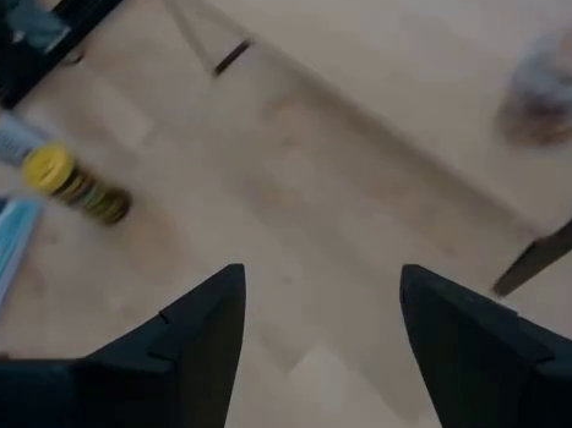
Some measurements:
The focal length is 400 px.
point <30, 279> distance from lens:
18 in
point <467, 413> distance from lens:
3 in
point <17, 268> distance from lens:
19 in
